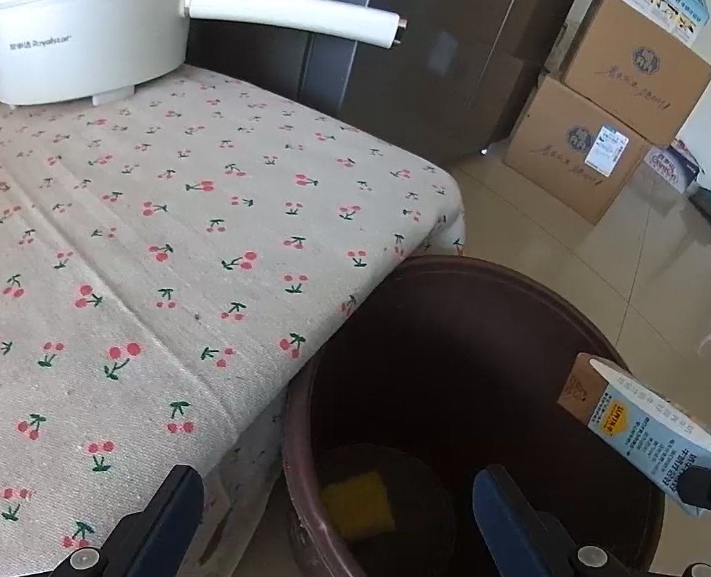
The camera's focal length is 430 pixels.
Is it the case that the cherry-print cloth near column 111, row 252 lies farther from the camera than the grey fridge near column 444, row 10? No.
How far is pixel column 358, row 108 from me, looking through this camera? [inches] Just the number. 20.1
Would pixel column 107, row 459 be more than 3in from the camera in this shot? Yes.
